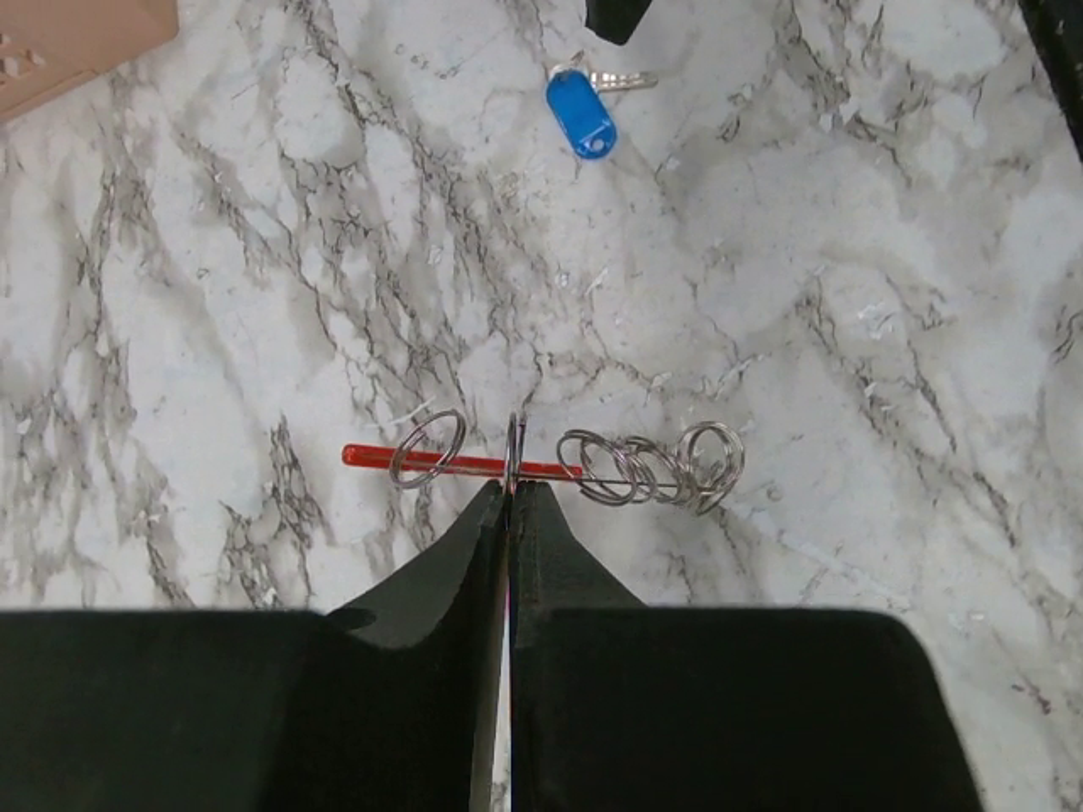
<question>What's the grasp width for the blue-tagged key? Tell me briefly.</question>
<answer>I'd estimate 0.9 inches.</answer>
